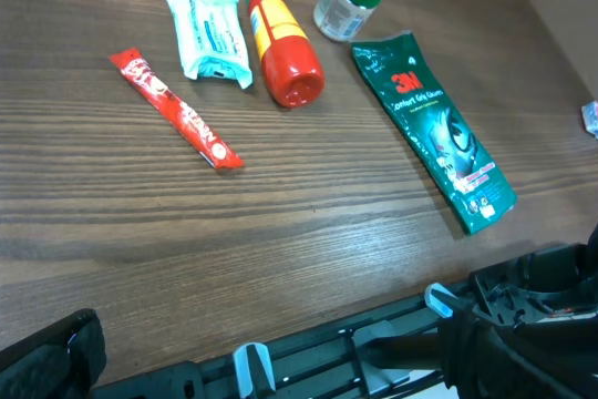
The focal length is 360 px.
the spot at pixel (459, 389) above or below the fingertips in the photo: below
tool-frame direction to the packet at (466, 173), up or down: down
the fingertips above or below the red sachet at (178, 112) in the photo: below
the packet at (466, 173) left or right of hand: right
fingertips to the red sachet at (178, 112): 276 millimeters
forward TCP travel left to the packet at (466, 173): 357 millimeters
